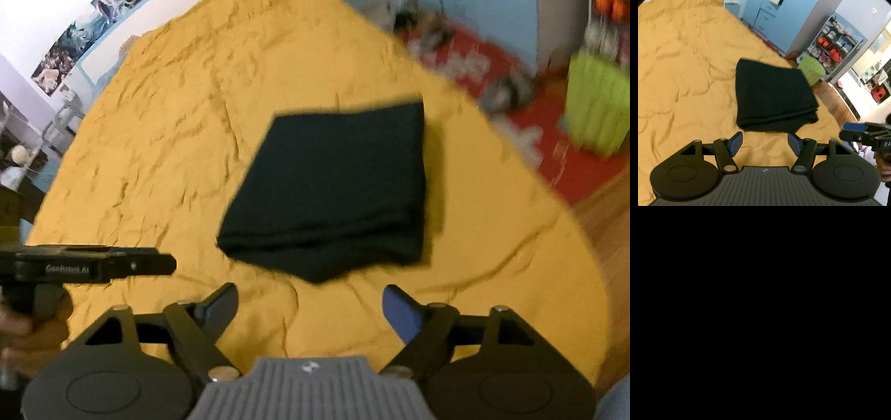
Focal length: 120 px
Distance from camera to the compact rectangle at pixel (774,98): does it exceed 50 cm?

no

How far back from the lens is the wrinkled mustard-yellow bedsheet at pixel (685,71)? Round it.

approximately 27 cm

Distance, the compact rectangle at pixel (774,98) to the surface at (713,101)? Round it.

approximately 15 cm

please estimate depth for the surface at (713,101)
Round it.

approximately 27 cm

Does the gap between the lens and the surface at (825,103) exceed 70 cm?

yes

Between the surface at (786,49) and the surface at (825,103), how far is it? Round it.

approximately 81 cm

what's the real distance the wrinkled mustard-yellow bedsheet at pixel (685,71) to the surface at (749,107)
Round it.

approximately 22 cm

